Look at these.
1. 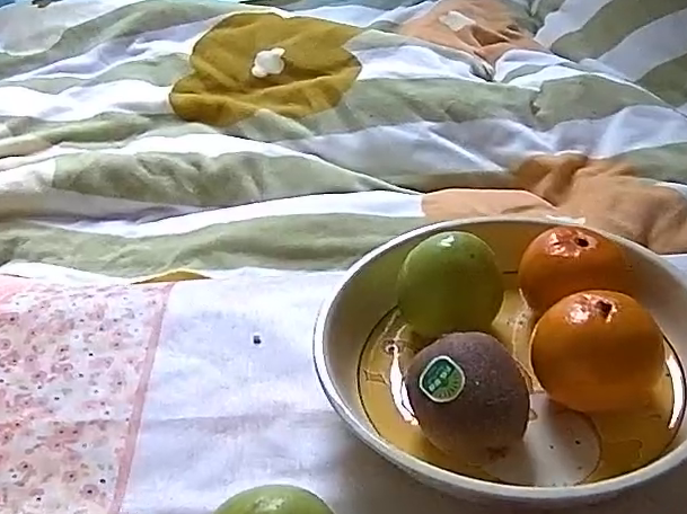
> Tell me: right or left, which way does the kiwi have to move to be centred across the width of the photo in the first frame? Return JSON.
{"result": "left"}
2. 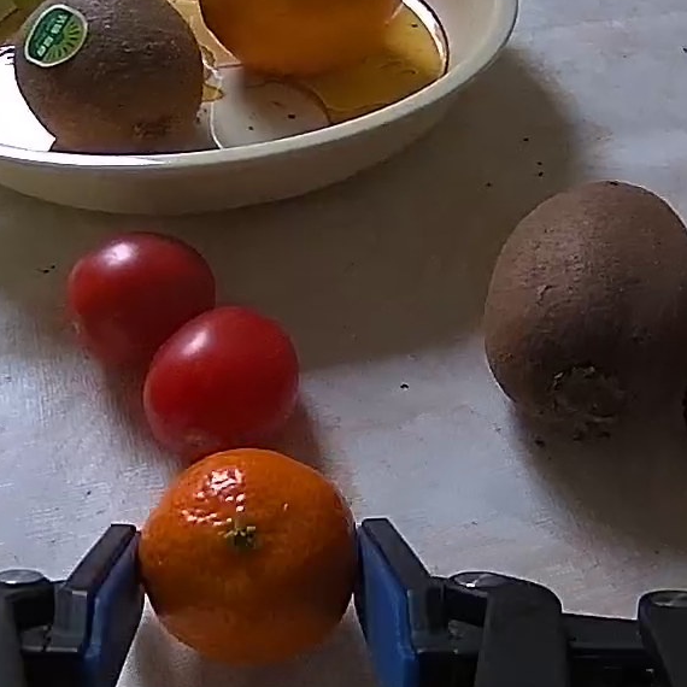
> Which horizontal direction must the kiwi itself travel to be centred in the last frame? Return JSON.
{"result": "right"}
